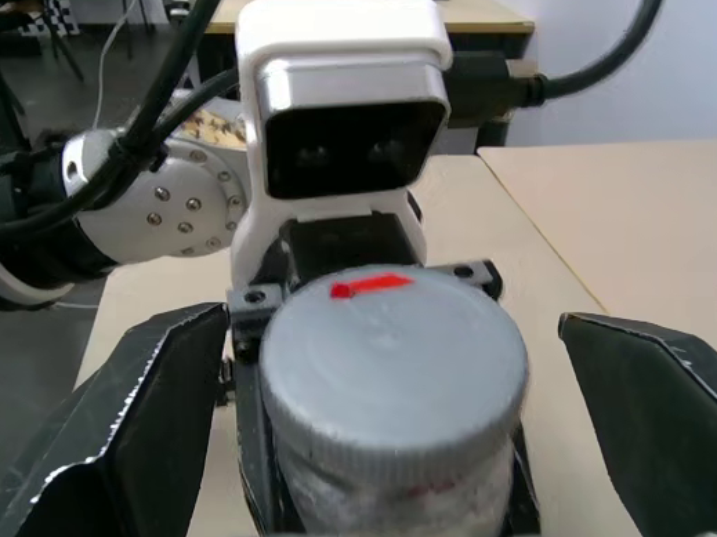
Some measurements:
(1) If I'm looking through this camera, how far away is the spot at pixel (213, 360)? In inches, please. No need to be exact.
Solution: 3 in.
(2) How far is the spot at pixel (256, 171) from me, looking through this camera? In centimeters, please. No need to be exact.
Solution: 14 cm.
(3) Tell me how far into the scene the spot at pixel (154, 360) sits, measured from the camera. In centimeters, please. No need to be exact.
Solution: 7 cm.
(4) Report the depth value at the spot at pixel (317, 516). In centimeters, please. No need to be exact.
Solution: 9 cm.
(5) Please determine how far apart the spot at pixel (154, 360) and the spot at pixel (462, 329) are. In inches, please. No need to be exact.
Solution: 2 in.
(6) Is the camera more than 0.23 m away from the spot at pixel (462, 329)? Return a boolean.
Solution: False
